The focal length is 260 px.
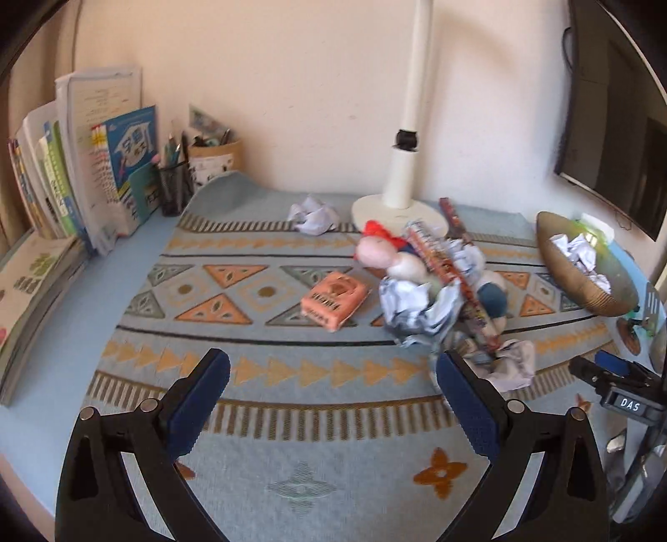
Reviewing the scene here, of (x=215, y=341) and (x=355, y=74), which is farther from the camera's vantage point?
(x=355, y=74)

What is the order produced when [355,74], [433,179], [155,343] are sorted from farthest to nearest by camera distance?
[433,179] → [355,74] → [155,343]

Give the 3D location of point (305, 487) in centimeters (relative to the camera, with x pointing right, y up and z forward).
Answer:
(-1.7, -14.0, 13.0)

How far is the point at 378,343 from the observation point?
226mm

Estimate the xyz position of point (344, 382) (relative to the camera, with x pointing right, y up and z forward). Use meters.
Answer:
(0.011, -0.084, 0.195)

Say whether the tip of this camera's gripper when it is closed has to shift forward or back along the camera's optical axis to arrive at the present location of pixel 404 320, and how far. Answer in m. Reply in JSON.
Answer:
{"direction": "forward", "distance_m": 0.076}

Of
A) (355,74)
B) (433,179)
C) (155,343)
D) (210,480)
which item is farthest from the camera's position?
(433,179)

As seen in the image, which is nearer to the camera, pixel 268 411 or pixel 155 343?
pixel 268 411

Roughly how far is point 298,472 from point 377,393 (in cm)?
8.8

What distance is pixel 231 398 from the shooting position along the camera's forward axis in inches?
6.93

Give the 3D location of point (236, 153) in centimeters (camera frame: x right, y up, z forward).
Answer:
(-14.7, 19.6, 34.8)

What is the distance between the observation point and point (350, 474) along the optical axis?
5.45 inches

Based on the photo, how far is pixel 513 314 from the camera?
0.256m

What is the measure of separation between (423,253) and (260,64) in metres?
0.390

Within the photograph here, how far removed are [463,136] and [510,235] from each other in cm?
21.0

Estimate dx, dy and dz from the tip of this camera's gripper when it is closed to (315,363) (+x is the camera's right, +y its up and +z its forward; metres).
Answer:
(-0.013, -0.037, 0.076)

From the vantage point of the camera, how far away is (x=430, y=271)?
0.234 meters

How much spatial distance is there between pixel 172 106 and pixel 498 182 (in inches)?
26.25

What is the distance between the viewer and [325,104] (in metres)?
0.354

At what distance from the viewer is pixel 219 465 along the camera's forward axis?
0.133 metres

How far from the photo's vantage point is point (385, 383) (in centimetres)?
19.6

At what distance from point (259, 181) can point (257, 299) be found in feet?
0.916

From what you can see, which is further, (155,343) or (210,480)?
(155,343)

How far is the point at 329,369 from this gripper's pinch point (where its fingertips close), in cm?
8.4

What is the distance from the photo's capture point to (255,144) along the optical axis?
1.298 ft

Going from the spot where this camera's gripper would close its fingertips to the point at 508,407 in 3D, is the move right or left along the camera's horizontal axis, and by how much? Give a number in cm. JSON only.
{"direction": "right", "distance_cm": 5.8}

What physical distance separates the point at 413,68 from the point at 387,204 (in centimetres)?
22.9
